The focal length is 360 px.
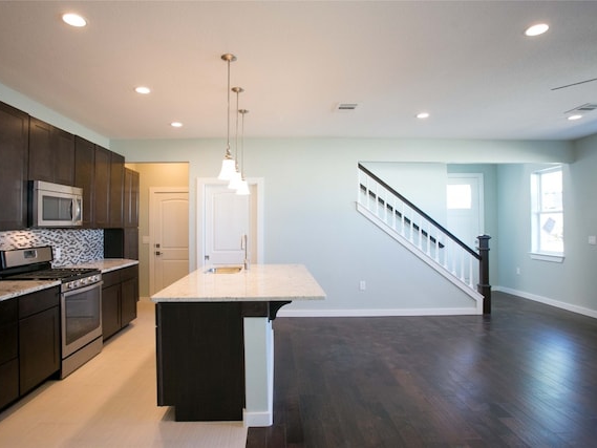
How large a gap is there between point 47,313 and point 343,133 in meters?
3.89

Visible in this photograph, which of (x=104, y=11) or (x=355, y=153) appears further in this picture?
(x=355, y=153)

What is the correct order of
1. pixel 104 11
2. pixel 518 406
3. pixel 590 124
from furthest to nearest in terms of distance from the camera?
1. pixel 590 124
2. pixel 518 406
3. pixel 104 11

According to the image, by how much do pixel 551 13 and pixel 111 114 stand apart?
4.01 metres

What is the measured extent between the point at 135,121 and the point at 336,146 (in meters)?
2.65

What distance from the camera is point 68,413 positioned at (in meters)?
2.45

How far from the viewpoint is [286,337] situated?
4.15m

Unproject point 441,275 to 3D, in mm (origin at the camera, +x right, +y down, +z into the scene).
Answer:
(2065, 745, 5237)

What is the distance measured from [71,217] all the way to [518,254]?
22.9 feet

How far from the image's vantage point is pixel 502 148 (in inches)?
211

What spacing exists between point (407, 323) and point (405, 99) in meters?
2.85

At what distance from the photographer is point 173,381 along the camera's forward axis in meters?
2.38

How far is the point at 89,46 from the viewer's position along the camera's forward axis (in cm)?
245

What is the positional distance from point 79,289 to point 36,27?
2107 mm

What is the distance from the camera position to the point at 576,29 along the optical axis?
2.35 meters

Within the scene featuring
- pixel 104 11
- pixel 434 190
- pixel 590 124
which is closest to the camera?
pixel 104 11

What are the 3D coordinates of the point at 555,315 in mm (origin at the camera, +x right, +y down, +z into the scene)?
(3678, 1307, 5220)

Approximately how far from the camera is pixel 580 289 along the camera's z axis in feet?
17.5

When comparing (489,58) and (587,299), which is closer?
(489,58)

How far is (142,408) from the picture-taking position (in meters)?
2.54

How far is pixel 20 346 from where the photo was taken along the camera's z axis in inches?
98.0

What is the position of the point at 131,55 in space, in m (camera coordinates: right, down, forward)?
(-1.22, -1.24, 2.58)

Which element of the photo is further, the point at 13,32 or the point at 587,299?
the point at 587,299
